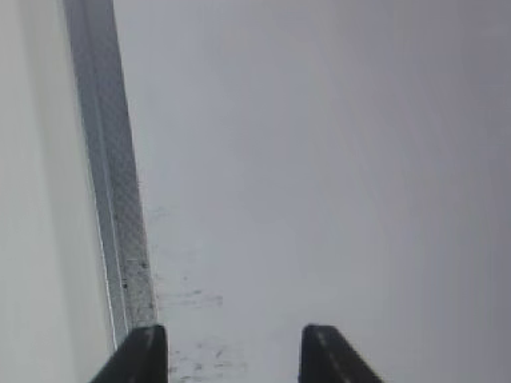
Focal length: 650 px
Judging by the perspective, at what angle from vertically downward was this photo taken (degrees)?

14 deg.

